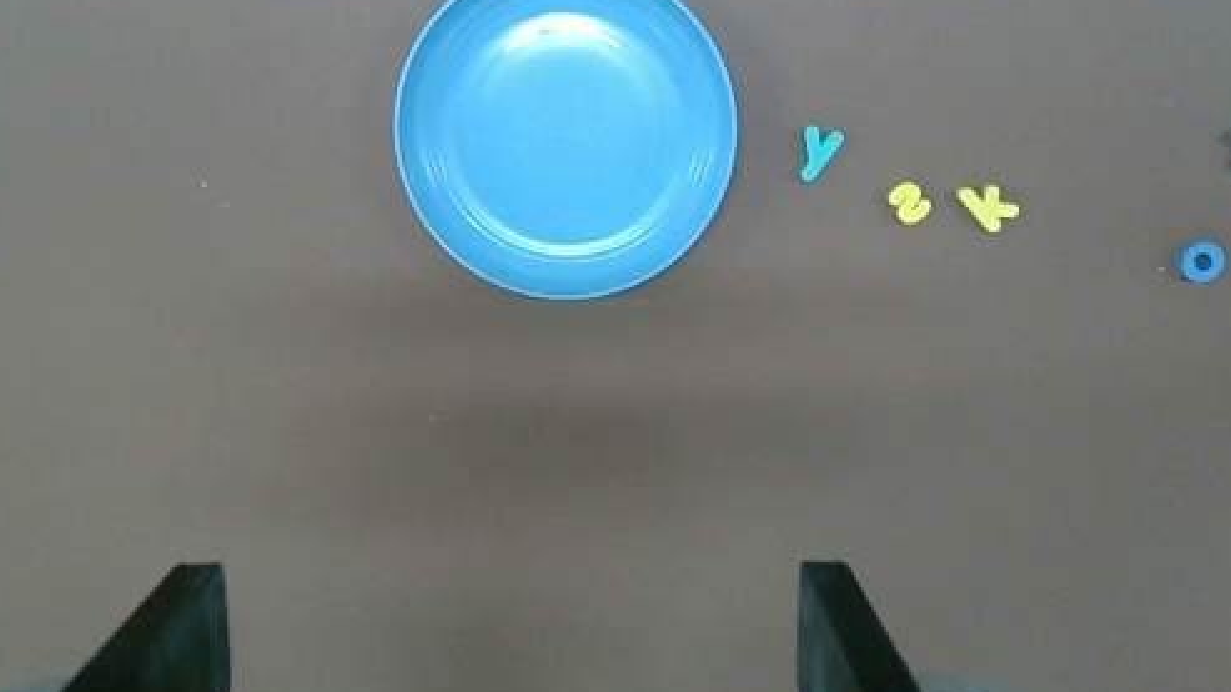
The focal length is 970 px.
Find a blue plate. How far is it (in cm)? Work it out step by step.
Location: (565, 106)
Edge pixels: (444, 7), (686, 249)
Apparent size = √((686 - 444)² + (249 - 7)²) = 342 px
Physical size ≈ 19.7 cm
Distance from the camera = focal length · physical size / apparent size = 970 · 19.7 / 342 = 55.9 cm
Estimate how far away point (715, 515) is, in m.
0.616
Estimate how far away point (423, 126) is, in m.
0.567
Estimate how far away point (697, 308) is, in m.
0.595
